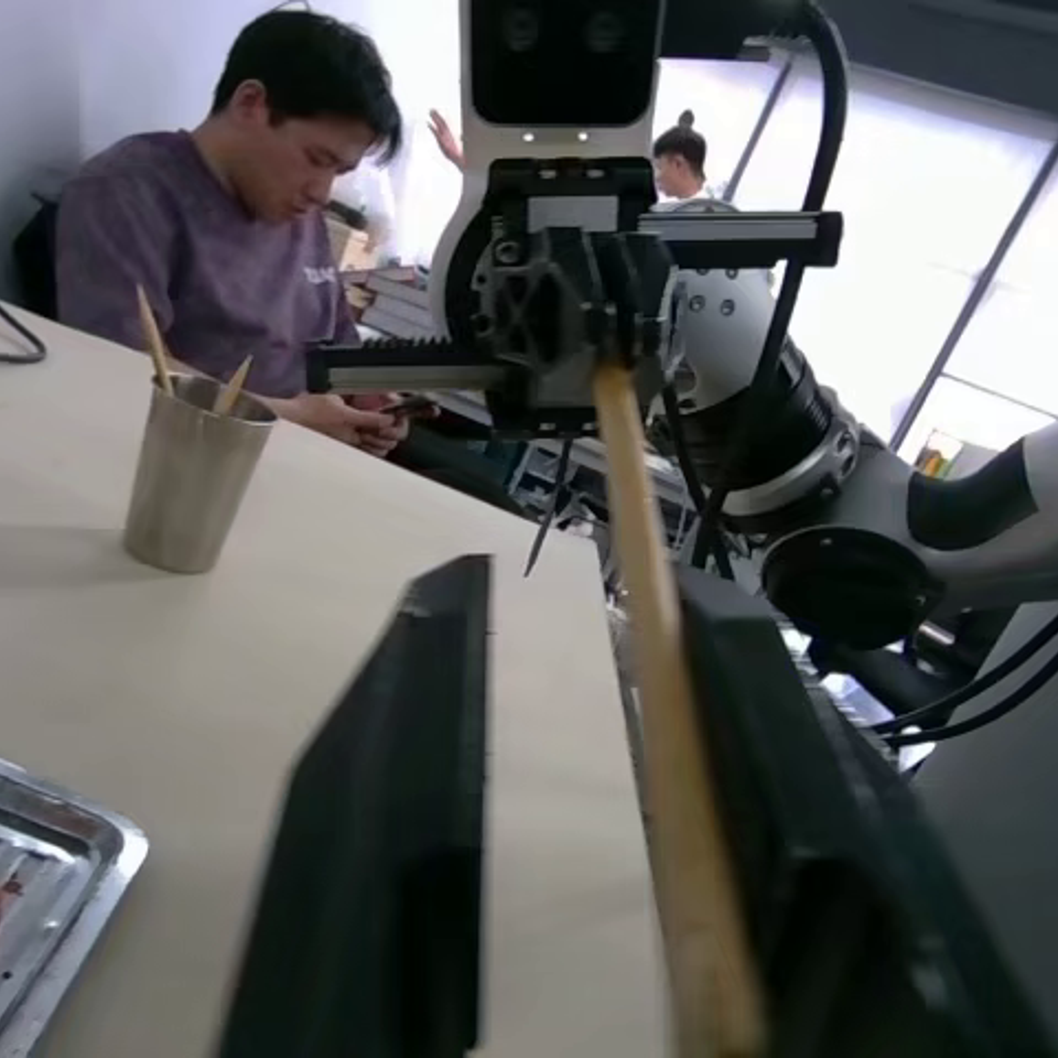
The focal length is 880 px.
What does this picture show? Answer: A robot gripper and another robot arm hold a long wooden stick beside a pale table, while a person in a purple top looks down at a phone.
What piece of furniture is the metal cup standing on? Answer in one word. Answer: Table
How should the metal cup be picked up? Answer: Grip it gently around its sides and keep it upright so nothing falls out.
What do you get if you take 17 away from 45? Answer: You get 28.
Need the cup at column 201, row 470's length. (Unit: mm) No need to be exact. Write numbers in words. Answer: one hundred one millimetres
